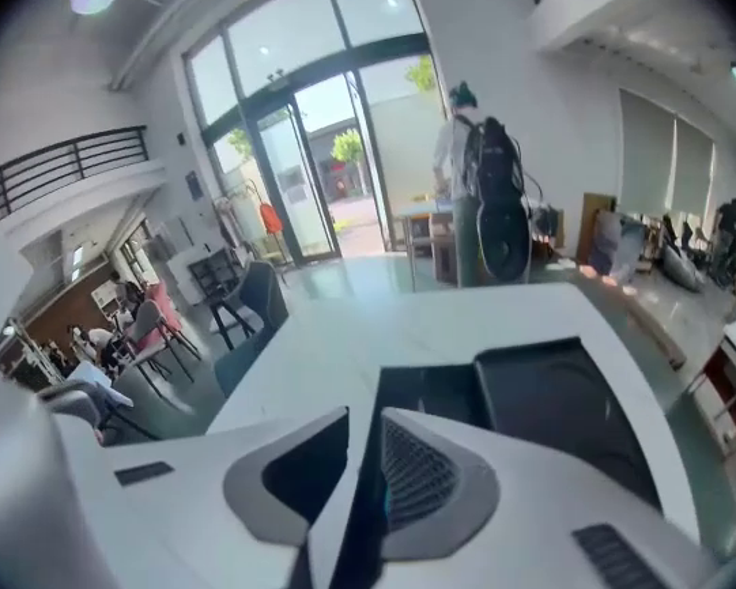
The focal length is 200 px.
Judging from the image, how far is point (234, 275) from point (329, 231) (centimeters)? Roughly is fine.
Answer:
approx. 196 centimeters
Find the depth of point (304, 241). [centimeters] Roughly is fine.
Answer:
approx. 319 centimeters
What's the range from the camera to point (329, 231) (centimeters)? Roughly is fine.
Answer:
approx. 302 centimeters
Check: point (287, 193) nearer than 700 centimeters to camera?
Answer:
yes
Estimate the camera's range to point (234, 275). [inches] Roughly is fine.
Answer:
approx. 132 inches
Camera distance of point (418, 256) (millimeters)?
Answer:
approx. 2667 millimeters
